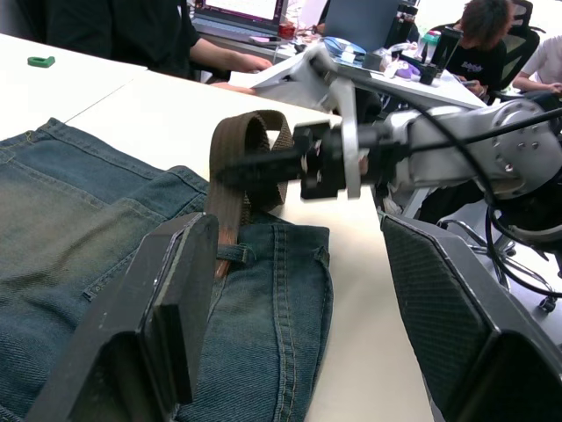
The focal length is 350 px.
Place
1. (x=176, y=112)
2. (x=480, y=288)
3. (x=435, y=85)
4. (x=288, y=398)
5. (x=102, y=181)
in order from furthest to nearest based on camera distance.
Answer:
(x=435, y=85), (x=176, y=112), (x=102, y=181), (x=288, y=398), (x=480, y=288)

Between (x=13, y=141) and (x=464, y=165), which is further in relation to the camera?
(x=13, y=141)

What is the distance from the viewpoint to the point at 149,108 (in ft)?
1.711

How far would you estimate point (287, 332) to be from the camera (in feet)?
0.752

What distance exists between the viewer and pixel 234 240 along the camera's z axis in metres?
0.290

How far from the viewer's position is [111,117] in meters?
0.471

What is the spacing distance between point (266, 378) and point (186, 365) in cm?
15.5

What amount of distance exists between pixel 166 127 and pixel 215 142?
222 mm

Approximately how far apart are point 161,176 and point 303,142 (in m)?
0.171

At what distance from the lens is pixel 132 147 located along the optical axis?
1.368 feet

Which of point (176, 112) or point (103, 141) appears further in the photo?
point (176, 112)

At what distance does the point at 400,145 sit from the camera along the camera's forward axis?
261 millimetres

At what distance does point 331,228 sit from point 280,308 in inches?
5.73

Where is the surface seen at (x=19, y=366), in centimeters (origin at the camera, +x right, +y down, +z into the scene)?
(-13.8, 8.2, 18.2)

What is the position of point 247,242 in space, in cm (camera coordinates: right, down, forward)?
(-2.7, 2.6, 29.6)

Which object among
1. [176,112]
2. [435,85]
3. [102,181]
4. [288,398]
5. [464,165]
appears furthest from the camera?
[435,85]

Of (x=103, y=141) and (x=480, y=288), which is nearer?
(x=480, y=288)

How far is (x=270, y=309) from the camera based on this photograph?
0.795 feet

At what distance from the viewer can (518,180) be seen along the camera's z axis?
25.3 centimetres

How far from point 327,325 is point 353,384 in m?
0.042

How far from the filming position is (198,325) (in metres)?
0.073

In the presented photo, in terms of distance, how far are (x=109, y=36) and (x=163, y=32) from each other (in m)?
0.152

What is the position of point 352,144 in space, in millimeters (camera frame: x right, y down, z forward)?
(53, -48, 249)
